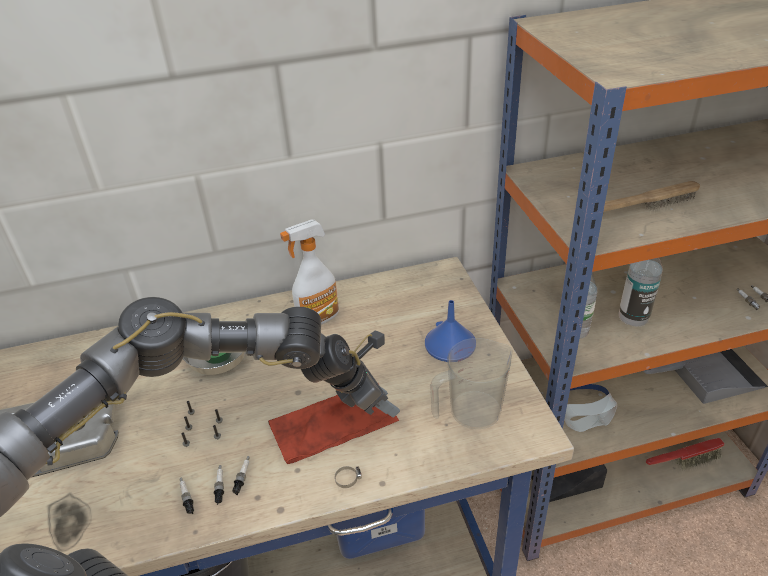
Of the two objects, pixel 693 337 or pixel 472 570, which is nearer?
pixel 693 337

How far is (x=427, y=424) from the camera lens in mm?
1371

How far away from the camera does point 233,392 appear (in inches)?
57.49

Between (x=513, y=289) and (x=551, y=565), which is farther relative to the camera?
(x=551, y=565)

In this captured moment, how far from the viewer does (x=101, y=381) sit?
998mm

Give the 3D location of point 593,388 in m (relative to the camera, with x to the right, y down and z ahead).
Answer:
(0.612, 0.293, 2.003)

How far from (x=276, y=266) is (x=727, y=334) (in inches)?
43.81

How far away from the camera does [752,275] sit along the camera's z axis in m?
1.84

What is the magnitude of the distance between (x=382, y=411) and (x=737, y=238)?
83.4 centimetres

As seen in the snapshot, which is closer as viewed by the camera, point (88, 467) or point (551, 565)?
point (88, 467)

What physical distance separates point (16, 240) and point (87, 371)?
0.61 m

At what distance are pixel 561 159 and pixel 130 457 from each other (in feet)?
3.87

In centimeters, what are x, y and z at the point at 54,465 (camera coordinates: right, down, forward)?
(-63.1, 34.0, 131.5)

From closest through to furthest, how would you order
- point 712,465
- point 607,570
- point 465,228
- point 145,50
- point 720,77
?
point 720,77 → point 145,50 → point 465,228 → point 607,570 → point 712,465

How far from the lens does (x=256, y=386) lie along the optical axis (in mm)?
1471

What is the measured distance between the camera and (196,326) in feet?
3.55

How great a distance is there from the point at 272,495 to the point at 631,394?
1.19 meters

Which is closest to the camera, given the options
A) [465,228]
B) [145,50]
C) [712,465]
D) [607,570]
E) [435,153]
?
[145,50]

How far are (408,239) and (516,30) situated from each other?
555 mm

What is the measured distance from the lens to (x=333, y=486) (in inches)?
49.91

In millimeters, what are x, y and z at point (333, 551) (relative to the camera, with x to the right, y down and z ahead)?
(-138, 720, 1874)

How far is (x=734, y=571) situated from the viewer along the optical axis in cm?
203.3

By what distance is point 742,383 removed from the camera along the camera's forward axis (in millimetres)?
2004
